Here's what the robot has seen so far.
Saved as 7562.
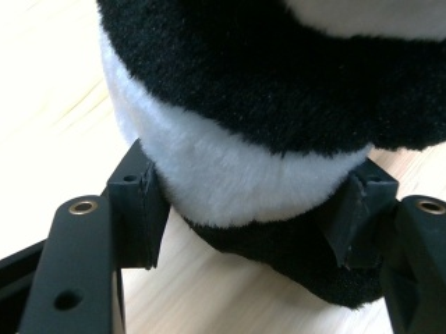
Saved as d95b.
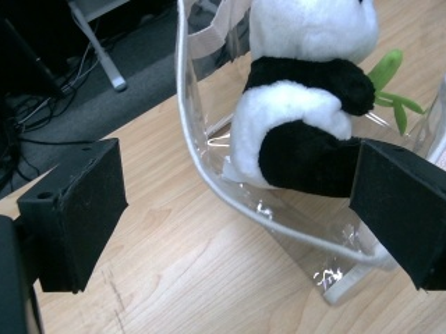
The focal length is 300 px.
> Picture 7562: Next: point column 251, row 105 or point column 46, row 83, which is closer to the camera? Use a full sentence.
Between point column 251, row 105 and point column 46, row 83, the one that comes first in depth is point column 251, row 105.
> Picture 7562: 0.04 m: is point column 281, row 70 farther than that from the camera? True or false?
True.
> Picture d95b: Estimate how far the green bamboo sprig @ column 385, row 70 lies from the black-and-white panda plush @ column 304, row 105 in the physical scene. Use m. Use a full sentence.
The black-and-white panda plush @ column 304, row 105 and the green bamboo sprig @ column 385, row 70 sit about 0.077 m from each other.
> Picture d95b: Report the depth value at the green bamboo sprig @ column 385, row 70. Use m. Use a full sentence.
Seen from the camera, the green bamboo sprig @ column 385, row 70 lies at a depth of 0.239 m.
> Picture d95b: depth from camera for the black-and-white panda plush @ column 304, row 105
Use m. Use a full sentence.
Along the camera's viewing axis, the black-and-white panda plush @ column 304, row 105 is 0.222 m out.
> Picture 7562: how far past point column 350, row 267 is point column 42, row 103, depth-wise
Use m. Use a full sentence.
The additional distance from the camera to point column 42, row 103, beyond point column 350, row 267, is 0.091 m.
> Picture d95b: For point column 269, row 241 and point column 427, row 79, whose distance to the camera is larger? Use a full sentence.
Of the pair point column 269, row 241 and point column 427, row 79, the one farther out is point column 427, row 79.
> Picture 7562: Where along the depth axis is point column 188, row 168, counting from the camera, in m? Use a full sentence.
In camera coordinates, point column 188, row 168 has a depth of 0.081 m.
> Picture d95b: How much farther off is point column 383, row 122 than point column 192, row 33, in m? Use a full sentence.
Along the viewing axis, point column 383, row 122 lies beyond point column 192, row 33 by 0.127 m.
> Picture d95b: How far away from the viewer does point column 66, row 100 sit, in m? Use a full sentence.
The z-distance from the camera to point column 66, row 100 is 1.684 m.
